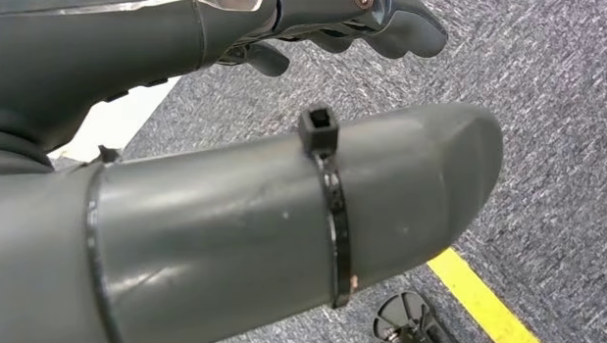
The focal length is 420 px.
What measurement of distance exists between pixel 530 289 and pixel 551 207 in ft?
0.365

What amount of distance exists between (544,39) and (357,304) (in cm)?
49.4

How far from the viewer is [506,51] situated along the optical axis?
62.5cm

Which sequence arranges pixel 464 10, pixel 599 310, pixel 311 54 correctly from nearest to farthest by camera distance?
1. pixel 599 310
2. pixel 464 10
3. pixel 311 54

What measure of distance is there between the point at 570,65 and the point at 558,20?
0.255 feet

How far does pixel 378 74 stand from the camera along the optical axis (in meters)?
0.751

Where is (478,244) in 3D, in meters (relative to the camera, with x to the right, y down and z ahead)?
(0.246, 0.103, 0.581)

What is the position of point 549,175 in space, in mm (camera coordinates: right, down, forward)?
(334, 6, 547)

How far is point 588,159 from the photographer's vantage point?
52.3 centimetres

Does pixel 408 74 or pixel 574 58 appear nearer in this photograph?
pixel 574 58

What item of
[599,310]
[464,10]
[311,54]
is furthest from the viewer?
[311,54]

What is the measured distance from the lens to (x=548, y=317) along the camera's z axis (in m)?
0.508

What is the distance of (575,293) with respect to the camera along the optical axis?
1.630 ft

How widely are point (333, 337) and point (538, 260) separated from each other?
330mm

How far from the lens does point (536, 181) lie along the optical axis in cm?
55.5

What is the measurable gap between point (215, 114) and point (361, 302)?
54.7 centimetres

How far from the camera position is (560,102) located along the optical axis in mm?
561

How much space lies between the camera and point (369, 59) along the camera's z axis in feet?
2.529

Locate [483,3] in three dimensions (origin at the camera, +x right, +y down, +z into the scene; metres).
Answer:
(0.299, -0.279, 0.666)

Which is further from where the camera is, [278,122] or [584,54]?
[278,122]

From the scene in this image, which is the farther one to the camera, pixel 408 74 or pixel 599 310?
pixel 408 74

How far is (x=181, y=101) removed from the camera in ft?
3.502

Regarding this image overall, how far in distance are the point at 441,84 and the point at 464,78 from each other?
1.46 inches
